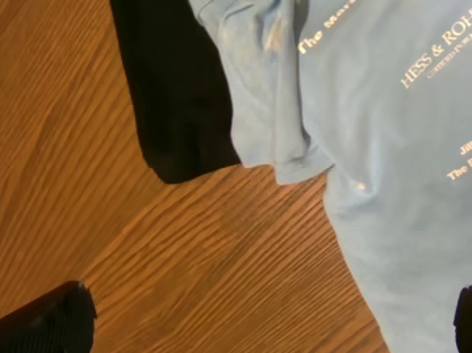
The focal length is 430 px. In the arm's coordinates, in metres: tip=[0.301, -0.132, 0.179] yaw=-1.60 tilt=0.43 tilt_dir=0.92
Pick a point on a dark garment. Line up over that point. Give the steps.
Dark garment: pixel (167, 49)
Going straight down, the gripper lands at: (378, 158)
Offset right in the image ≈ -0.149 m
Offset up in the image ≈ 0.068 m
Image right, in the arm's axes = (cos(yaw), sin(yaw)) = (cos(-1.60), sin(-1.60)) = (-0.029, -1.000)
Image up, in the arm's axes = (-sin(yaw), cos(yaw)) = (1.000, -0.029)
Move = offset right × image right + offset up × image up = -0.149 × (-0.029, -1.000) + 0.068 × (1.000, -0.029) = (0.072, 0.147) m
Goal = tip + move = (0.301, -0.132) + (0.072, 0.147) = (0.373, 0.015) m
Length of the move = √(0.072² + 0.147²) = 0.164 m
Already lined up (within 0.02 m)? 0.164 ≥ 0.02, so no
